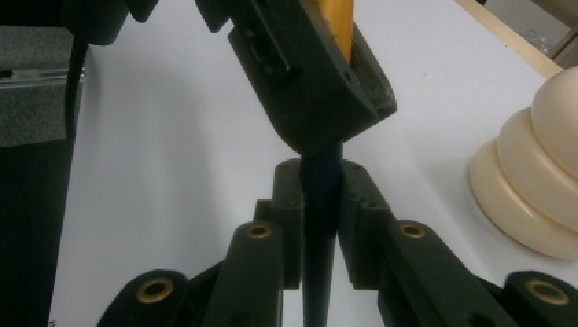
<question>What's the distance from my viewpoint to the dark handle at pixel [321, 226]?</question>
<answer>9.1 centimetres</answer>
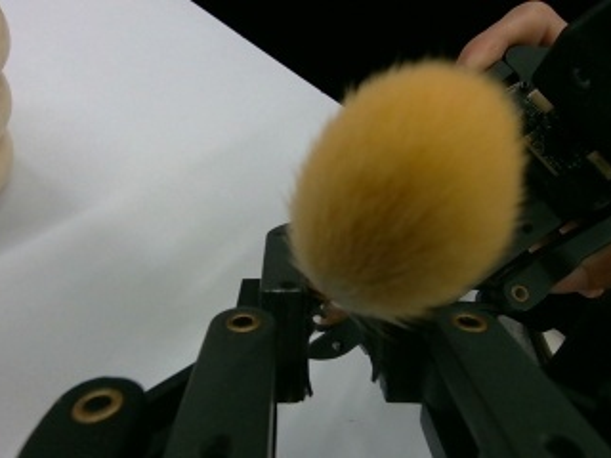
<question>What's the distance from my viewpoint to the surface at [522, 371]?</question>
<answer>6.1 centimetres</answer>
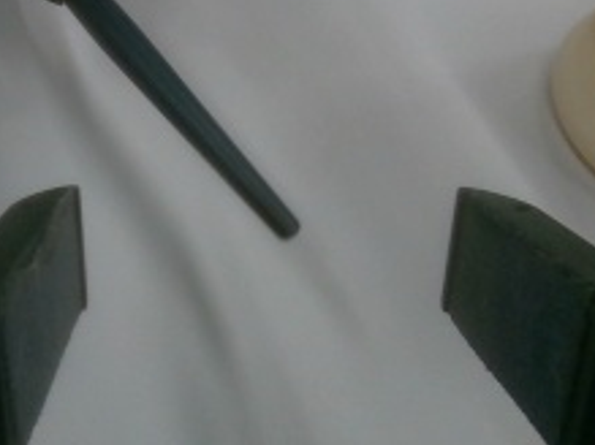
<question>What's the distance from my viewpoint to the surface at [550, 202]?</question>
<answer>23.4 centimetres</answer>
